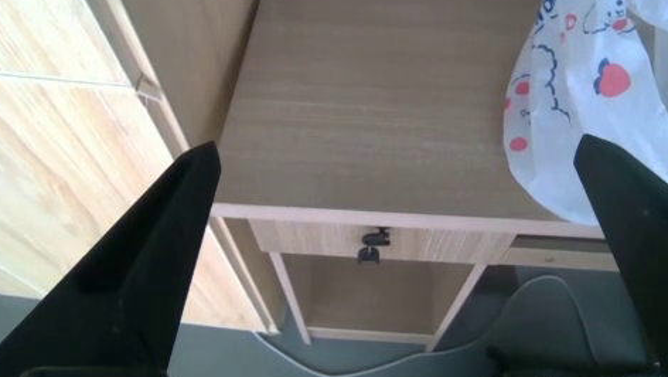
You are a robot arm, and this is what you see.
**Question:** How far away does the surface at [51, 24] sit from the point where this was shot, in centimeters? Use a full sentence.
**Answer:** The z-distance from the camera to the surface at [51, 24] is 34.0cm.

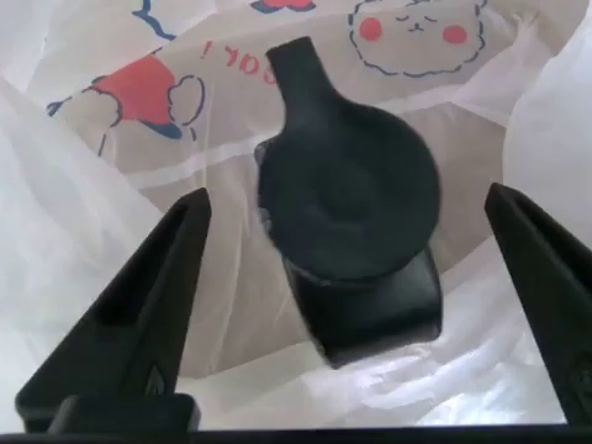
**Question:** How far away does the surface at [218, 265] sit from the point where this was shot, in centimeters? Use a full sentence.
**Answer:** The z-distance from the camera to the surface at [218, 265] is 19.6cm.

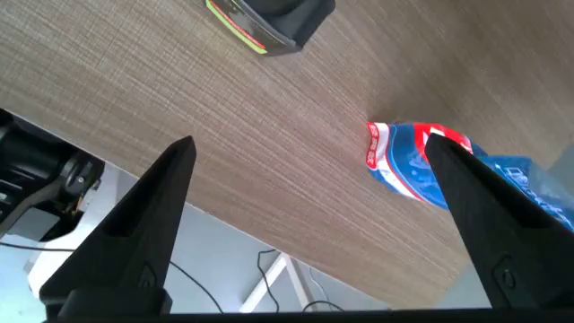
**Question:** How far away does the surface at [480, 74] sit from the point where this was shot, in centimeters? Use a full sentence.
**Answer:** The z-distance from the camera to the surface at [480, 74] is 29.1cm.

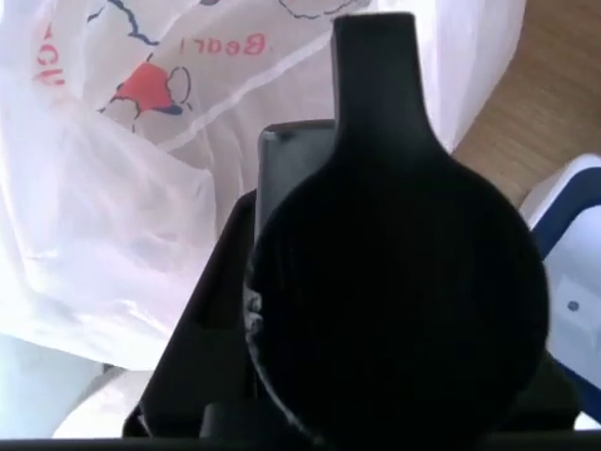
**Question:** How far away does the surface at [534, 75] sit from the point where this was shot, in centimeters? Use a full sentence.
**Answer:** The z-distance from the camera to the surface at [534, 75] is 25.0cm.

